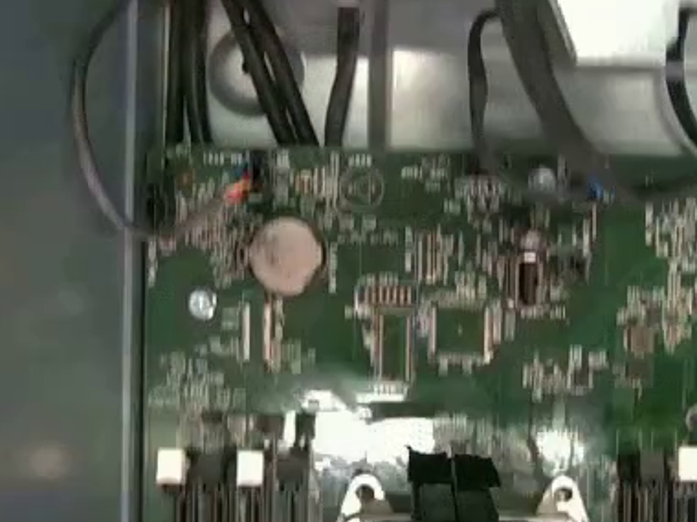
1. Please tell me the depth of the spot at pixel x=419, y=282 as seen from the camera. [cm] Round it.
Somewhere near 21 cm.
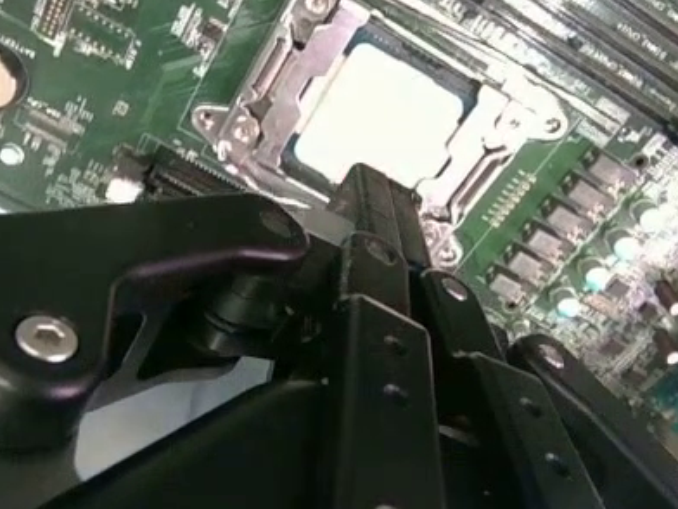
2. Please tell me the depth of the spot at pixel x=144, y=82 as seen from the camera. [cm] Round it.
Somewhere near 22 cm.
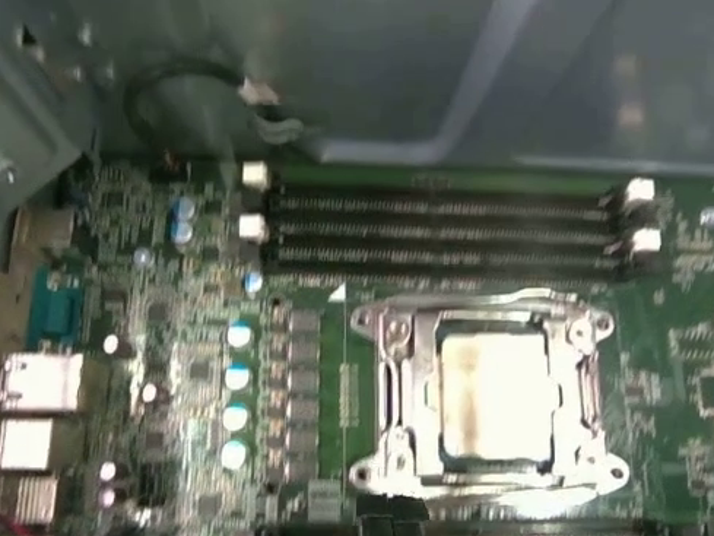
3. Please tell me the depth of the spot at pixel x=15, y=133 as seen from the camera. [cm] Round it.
Somewhere near 15 cm.
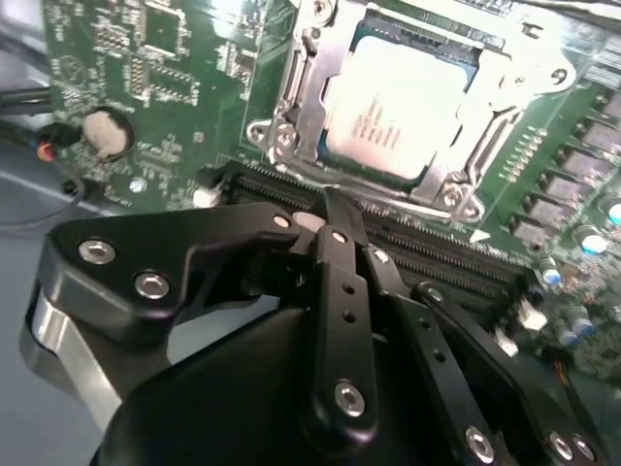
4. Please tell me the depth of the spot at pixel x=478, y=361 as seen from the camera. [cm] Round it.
Somewhere near 10 cm.
